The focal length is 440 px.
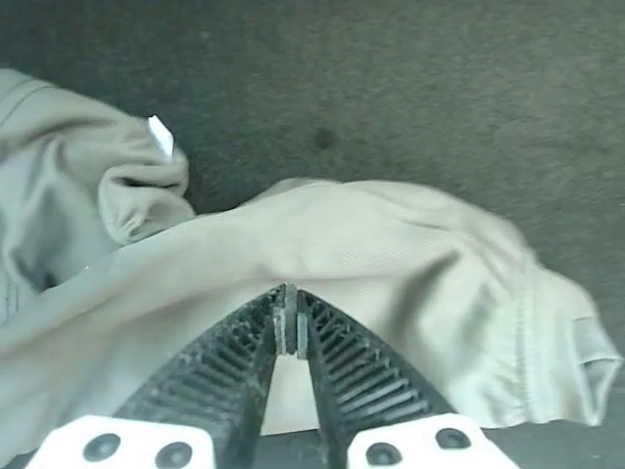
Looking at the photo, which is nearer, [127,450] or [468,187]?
[127,450]

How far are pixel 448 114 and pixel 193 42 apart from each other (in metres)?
0.122

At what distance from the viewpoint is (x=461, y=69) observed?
7.92 inches

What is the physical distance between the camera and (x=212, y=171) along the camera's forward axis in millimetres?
215

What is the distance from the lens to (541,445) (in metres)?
0.233

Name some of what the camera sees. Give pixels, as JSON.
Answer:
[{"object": "grey shirt", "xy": [391, 254]}]

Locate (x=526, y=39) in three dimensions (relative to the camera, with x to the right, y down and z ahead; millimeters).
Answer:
(97, -84, 198)

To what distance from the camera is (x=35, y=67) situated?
0.212 metres

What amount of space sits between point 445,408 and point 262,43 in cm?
17.8

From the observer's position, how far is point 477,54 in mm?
200

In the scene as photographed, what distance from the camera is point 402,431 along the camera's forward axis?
0.070 metres

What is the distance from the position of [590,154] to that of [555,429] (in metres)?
0.141

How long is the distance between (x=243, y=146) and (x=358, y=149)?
55 mm

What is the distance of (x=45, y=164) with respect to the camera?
160 mm

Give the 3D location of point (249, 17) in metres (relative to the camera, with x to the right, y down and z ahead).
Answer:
(-0.026, -0.096, 0.202)

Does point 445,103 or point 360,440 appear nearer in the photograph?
point 360,440

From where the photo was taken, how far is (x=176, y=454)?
0.066 m
